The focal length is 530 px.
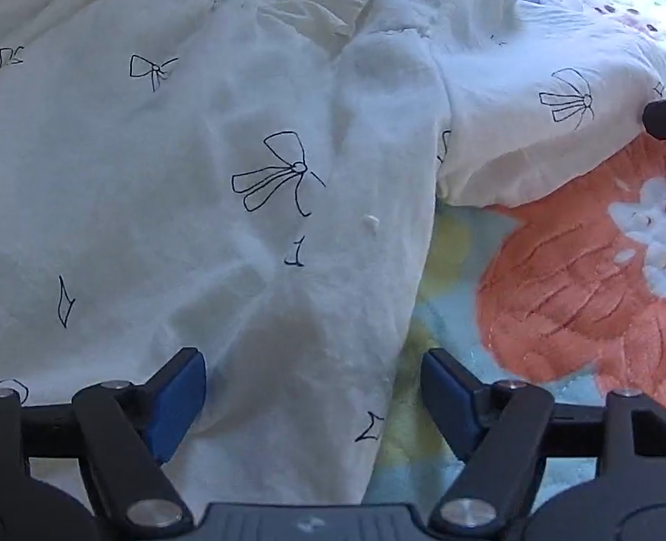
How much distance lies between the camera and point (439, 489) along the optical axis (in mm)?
138

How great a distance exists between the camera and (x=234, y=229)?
0.586 ft

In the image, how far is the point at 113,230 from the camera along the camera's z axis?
0.175 m

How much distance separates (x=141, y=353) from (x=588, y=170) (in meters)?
0.182

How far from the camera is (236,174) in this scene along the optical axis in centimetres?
19.1

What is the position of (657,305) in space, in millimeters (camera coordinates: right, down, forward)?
(120, 14, 172)

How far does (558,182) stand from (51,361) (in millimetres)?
190

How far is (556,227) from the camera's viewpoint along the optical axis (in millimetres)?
189

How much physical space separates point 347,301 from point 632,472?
0.090m

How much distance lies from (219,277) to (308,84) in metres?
0.094

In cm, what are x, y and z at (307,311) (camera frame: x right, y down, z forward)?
(-0.7, 1.1, 14.2)

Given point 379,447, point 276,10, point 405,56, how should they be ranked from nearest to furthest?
point 379,447 < point 405,56 < point 276,10

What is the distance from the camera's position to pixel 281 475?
0.443 feet

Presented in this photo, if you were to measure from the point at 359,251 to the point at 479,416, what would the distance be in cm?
6.4

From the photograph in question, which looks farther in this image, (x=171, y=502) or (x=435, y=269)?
(x=435, y=269)

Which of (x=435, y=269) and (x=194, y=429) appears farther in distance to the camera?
(x=435, y=269)

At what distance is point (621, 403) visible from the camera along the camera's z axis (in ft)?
0.288

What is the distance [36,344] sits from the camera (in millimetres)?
148

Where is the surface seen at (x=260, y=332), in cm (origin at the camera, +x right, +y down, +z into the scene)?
(-2.0, 1.7, 14.6)

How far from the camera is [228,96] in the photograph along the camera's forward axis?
20.8 centimetres

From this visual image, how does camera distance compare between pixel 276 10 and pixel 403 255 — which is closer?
pixel 403 255

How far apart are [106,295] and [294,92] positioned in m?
0.110

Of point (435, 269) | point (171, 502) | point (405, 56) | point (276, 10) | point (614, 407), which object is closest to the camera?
point (171, 502)
